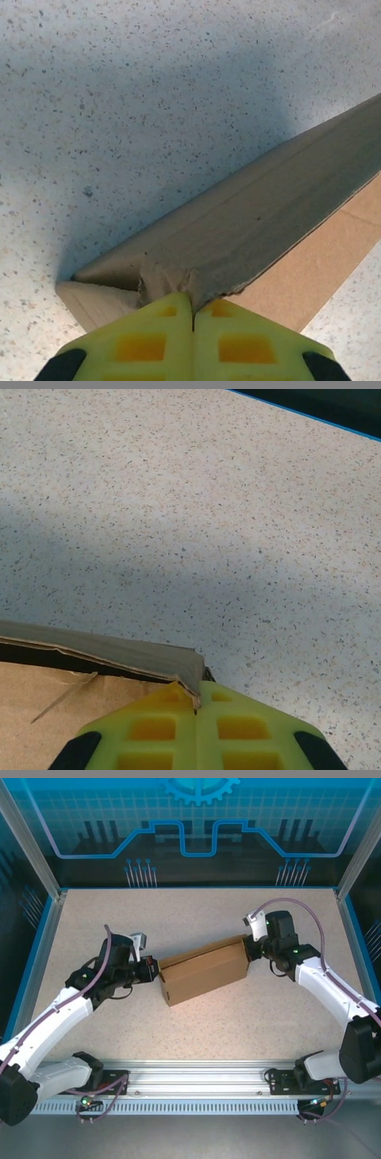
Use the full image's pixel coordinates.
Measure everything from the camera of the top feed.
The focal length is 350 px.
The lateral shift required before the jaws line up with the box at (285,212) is 0.035 metres right.
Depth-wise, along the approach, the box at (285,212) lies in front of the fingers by 0.045 metres.
